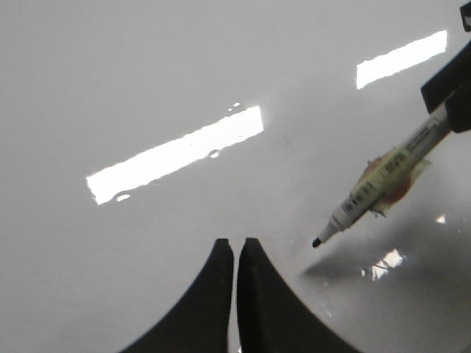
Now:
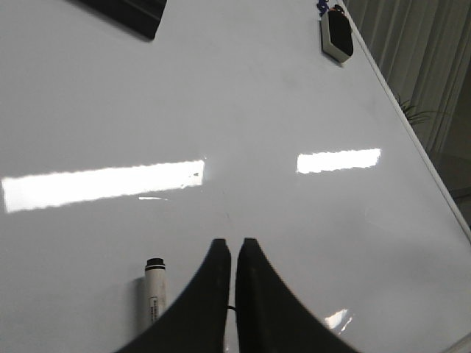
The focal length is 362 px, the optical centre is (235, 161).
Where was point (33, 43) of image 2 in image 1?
[19, 19]
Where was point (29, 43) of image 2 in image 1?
[15, 20]
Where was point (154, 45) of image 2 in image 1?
out of view
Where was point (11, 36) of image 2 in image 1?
out of view
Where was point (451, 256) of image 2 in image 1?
out of view
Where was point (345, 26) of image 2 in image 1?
out of view
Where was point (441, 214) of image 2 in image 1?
out of view
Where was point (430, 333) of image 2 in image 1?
out of view
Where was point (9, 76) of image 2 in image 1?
[5, 60]
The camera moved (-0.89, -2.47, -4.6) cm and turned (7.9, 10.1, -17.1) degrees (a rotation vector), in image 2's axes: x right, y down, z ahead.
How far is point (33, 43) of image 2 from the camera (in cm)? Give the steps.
Same point in image 1: (19, 19)
Lens distortion: small
With the camera's turn undone = (19, 19) rotated by (-7.9, -10.1, 17.1) degrees = (-11, -9)
Disparity in y = -9 - 43 = -52 px
Pixels from centre = -9 - 161 = -170 px
Depth = (focal length × move down - pixels from centre × move ahead) / disparity = (362 × (-2.47) - (-170) × (-4.6)) / (-52) = (-894.14 - 782) / (-52) = -1676.14 / (-52) = 32.2 cm
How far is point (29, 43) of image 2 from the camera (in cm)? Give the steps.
Same point in image 1: (15, 20)
Lens distortion: small
With the camera's turn undone = (15, 20) rotated by (-7.9, -10.1, 17.1) degrees = (-16, -9)
Disparity in y = -9 - 43 = -52 px
Pixels from centre = -9 - 161 = -170 px
Depth = (focal length × move down - pixels from centre × move ahead) / disparity = (362 × (-2.47) - (-170) × (-4.6)) / (-52) = (-894.14 - 782) / (-52) = -1676.14 / (-52) = 32.2 cm
